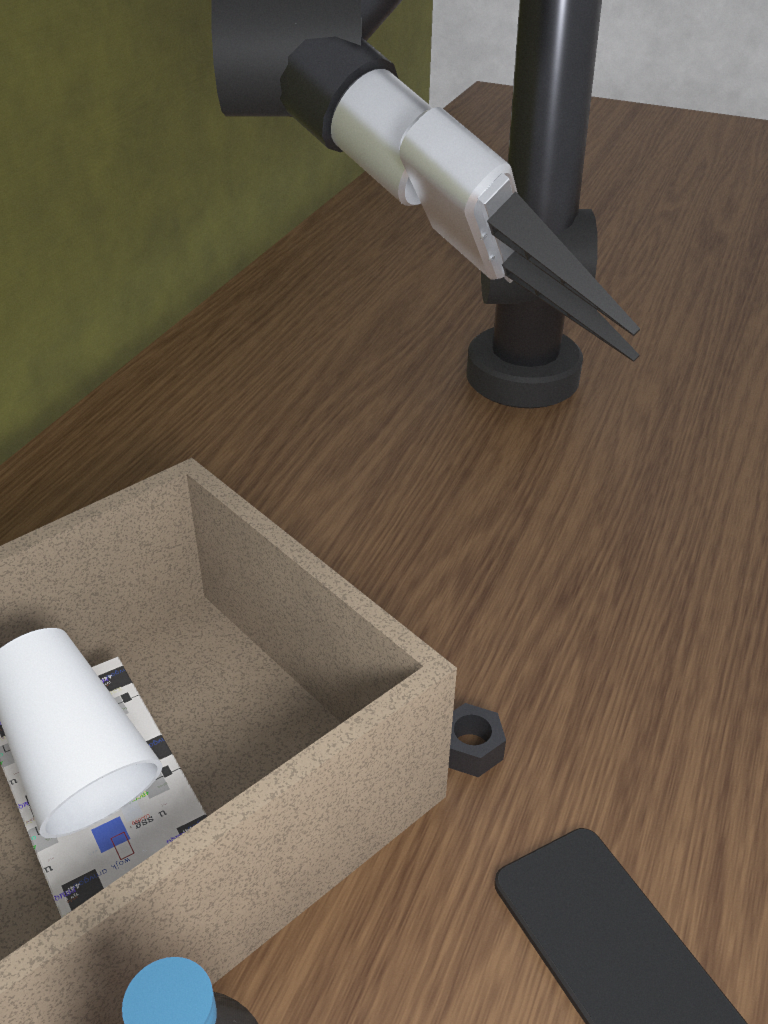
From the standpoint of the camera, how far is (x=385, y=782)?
21.56 inches

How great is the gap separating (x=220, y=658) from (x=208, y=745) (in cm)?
7.6

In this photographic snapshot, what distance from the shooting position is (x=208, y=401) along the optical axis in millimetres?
962

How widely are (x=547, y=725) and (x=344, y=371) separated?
0.476 meters

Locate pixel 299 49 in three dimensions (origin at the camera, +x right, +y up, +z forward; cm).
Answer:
(-5.4, 29.3, 62.3)

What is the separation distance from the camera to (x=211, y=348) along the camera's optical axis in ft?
3.416

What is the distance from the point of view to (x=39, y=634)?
0.544 meters

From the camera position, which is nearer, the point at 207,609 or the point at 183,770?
the point at 183,770

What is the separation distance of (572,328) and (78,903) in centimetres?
79.1

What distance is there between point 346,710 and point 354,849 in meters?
0.101

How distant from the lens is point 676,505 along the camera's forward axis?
84.4 cm

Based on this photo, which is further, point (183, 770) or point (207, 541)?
point (207, 541)

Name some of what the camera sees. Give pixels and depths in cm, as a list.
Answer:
- nut (482,728): 64.5 cm

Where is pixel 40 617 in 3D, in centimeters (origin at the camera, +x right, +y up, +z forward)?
(-22.6, -6.9, 64.6)

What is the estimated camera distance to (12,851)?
0.579m

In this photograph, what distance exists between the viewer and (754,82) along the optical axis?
2482mm

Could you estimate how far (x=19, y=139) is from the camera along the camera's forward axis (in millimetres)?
928

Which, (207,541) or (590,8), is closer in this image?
(207,541)
